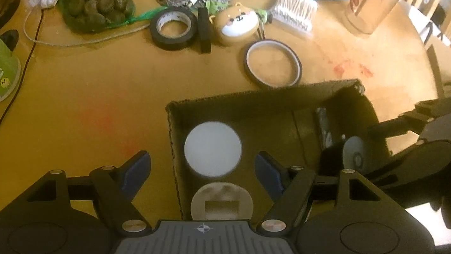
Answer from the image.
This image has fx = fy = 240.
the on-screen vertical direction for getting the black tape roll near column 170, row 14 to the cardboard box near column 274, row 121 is down
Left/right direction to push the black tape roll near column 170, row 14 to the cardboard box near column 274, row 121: right.
